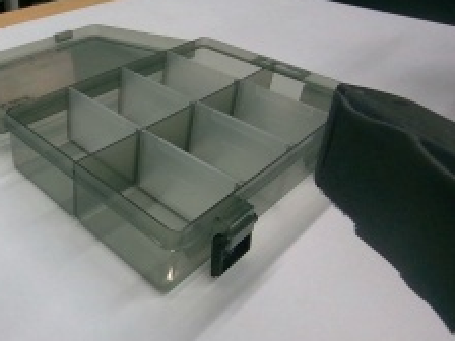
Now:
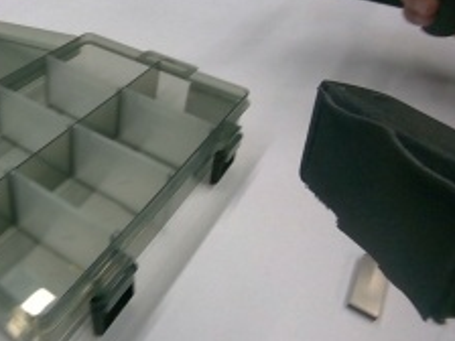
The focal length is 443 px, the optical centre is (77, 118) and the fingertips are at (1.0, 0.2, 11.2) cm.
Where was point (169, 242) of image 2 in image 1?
[282, 217]
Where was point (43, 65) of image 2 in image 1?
[163, 59]
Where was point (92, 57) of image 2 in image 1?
[206, 58]
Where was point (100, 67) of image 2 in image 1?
[216, 65]
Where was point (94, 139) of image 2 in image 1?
[215, 114]
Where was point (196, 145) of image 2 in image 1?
[313, 127]
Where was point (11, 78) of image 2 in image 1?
[134, 65]
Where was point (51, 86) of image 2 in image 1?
[169, 76]
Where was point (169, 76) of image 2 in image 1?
[283, 77]
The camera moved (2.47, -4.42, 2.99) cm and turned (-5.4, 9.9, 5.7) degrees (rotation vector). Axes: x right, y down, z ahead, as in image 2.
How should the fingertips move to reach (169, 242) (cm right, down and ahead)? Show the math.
Same point in image 1: (282, 217)
Lens distortion: small
Corrected for the turn = (282, 217) rotated by (5.4, -9.9, -5.7) degrees = (199, 154)
Shift in y = 154 − 242 = -88 px
Pixels from centre = 154 − 118 = 36 px
Depth = (focal length × move down − pixels from centre × move ahead) ÷ shift = (443 × (-4.42) − 36 × 2.99) ÷ (-88) = (-1958.06 − 107.64) ÷ (-88) = -2065.7 ÷ (-88) = 23.5 cm
Right of the camera = (x − centre x) × depth ÷ focal length = (169 − 77) × 23.5 ÷ 443 = 4.9 cm
Down from the camera = (y − centre y) × depth ÷ focal length = (242 − 118) × 23.5 ÷ 443 = 6.6 cm
From the fingertips = (right, down, depth) − fingertips = (4.9, 6.6, 23.5) − (1.0, 0.2, 11.2) = (3.9, 6.4, 12.3) cm
Between the fingers? no
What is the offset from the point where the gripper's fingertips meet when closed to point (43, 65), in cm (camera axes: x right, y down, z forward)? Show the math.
Same point in image 1: (163, 59)
Lens distortion: small
Corrected for the turn = (163, 59) rotated by (5.4, -9.9, -5.7) degrees = (78, 13)
Shift in y = 13 − 65 = -52 px
Pixels from centre = 13 − 118 = -105 px
Depth = (focal length × move down − pixels from centre × move ahead) ÷ shift = (443 × (-4.42) − (-105) × 2.99) ÷ (-52) = (-1958.06 − (-313.95)) ÷ (-52) = -1644.11 ÷ (-52) = 31.6 cm
Right of the camera = (x − centre x) × depth ÷ focal length = (43 − 77) × 31.6 ÷ 443 = -2.4 cm
Down from the camera = (y − centre y) × depth ÷ focal length = (65 − 118) × 31.6 ÷ 443 = -3.8 cm
From the fingertips = (right, down, depth) − fingertips = (-2.4, -3.8, 31.6) − (1.0, 0.2, 11.2) = (-3.4, -4.0, 20.4) cm
Between the fingers? no
